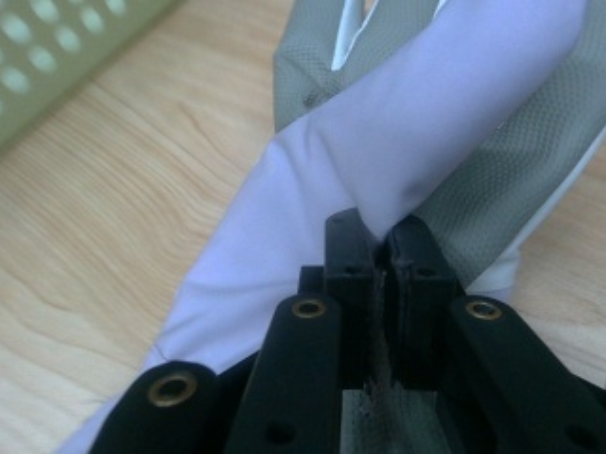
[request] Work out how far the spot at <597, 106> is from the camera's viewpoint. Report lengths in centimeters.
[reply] 8.8 cm
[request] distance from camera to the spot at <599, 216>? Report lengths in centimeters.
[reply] 13.9 cm
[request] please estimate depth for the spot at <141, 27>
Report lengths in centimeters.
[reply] 22.1 cm
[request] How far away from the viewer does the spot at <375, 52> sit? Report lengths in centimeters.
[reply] 11.5 cm
